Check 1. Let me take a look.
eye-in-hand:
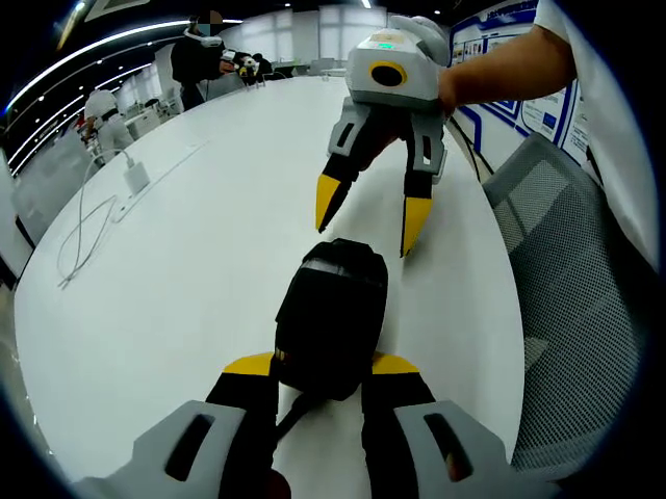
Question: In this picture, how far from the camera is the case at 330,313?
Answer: approx. 82 millimetres

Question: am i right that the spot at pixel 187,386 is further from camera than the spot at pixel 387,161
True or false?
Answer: false

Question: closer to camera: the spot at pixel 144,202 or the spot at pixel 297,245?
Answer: the spot at pixel 297,245

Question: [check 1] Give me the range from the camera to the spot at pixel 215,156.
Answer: approx. 350 millimetres

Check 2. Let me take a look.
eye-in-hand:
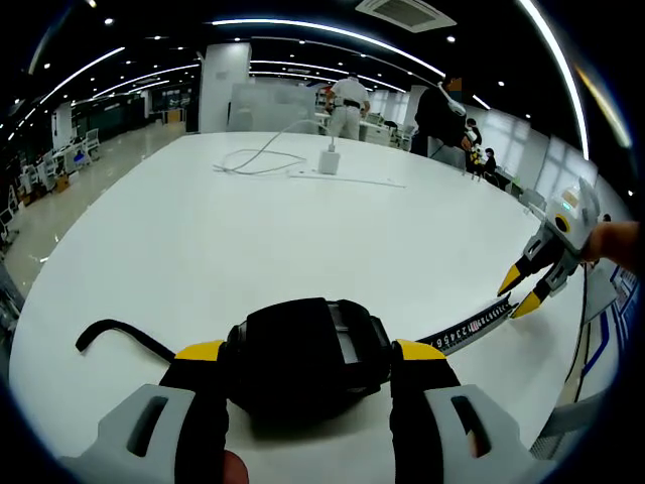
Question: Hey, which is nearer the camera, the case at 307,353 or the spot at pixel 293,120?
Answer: the case at 307,353

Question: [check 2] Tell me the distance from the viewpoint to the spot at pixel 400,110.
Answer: approx. 5131 millimetres

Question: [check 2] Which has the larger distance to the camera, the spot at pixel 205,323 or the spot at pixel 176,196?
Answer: the spot at pixel 176,196

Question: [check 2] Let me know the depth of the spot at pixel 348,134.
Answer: approx. 2673 millimetres

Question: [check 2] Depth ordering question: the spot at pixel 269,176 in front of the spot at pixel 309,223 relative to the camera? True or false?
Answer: false

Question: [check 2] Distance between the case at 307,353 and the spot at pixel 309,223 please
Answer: approx. 232 millimetres

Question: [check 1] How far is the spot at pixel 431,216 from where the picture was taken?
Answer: approx. 244 millimetres

